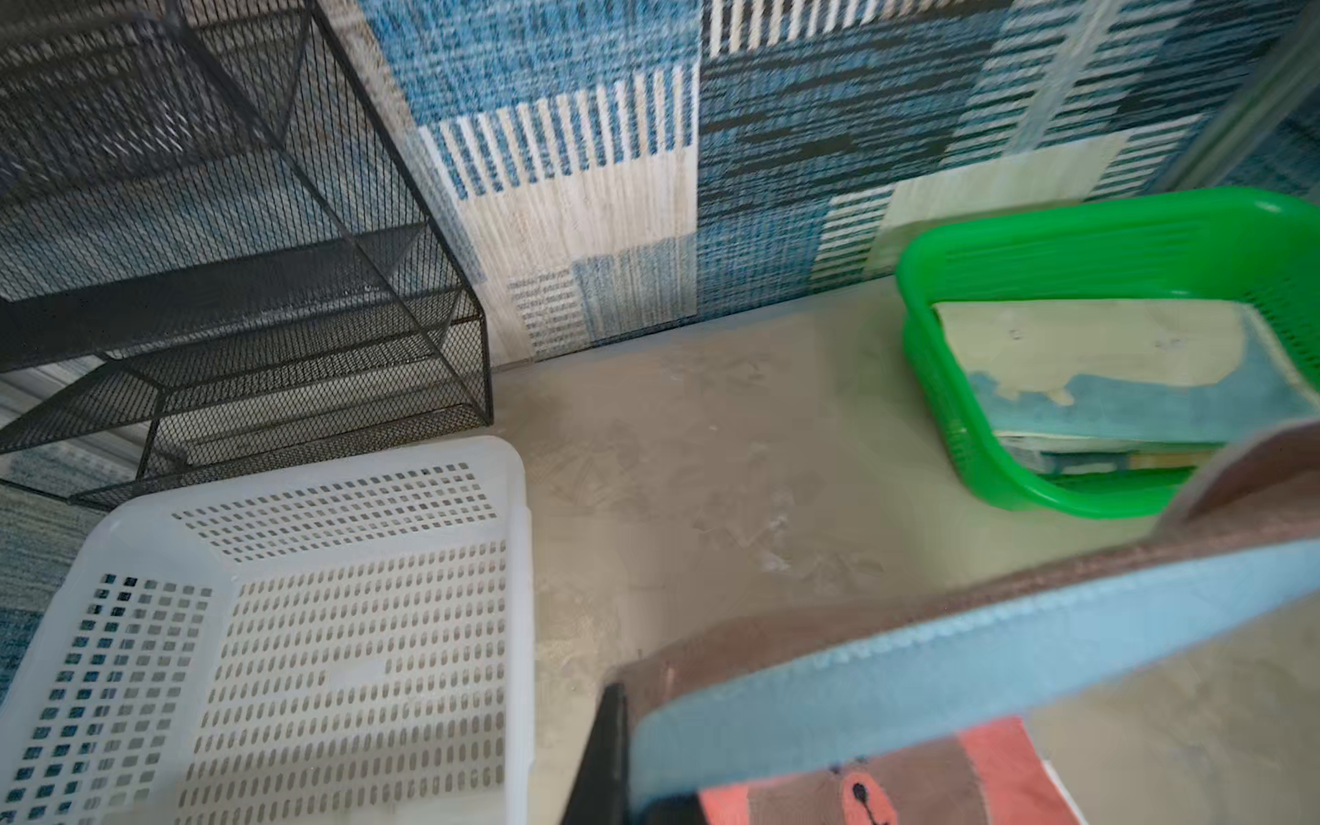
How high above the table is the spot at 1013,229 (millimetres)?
95

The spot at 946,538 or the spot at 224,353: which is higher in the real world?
spot at 224,353

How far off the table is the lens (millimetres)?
420

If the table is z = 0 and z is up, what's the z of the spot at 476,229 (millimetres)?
156

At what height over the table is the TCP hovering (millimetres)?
314

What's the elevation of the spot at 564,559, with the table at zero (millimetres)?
0

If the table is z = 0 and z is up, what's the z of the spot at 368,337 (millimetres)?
82

